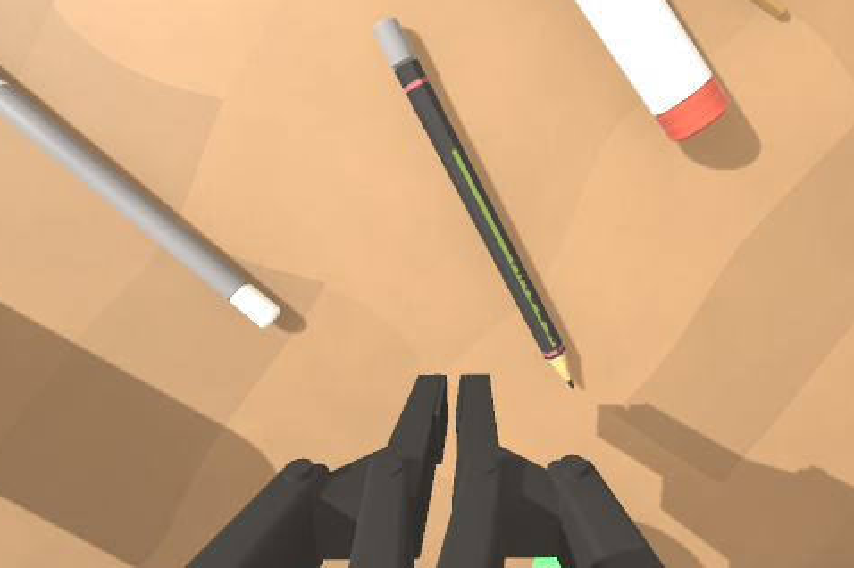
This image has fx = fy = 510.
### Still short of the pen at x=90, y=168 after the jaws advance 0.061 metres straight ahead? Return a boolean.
False

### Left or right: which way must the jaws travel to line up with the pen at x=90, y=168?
Easy: left.

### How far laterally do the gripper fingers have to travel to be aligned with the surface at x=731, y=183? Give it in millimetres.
I'd say 87 millimetres right.

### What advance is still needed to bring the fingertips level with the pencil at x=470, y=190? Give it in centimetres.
4.3 centimetres forward.

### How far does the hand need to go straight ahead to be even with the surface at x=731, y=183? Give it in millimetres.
53 millimetres or so.

